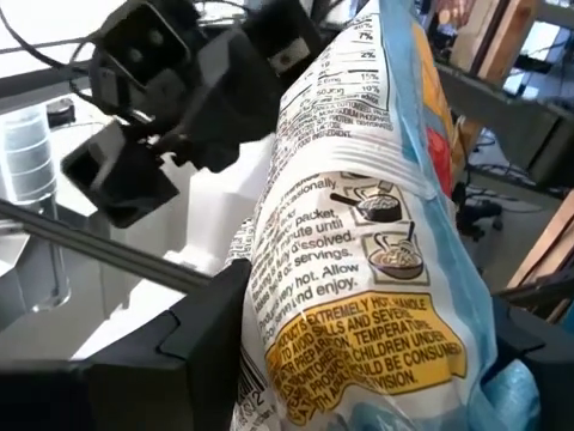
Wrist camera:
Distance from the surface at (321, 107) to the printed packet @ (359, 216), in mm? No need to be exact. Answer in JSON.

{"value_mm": 32}

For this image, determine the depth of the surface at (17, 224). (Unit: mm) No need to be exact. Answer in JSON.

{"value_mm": 645}

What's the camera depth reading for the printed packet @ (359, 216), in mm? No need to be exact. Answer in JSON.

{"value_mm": 67}

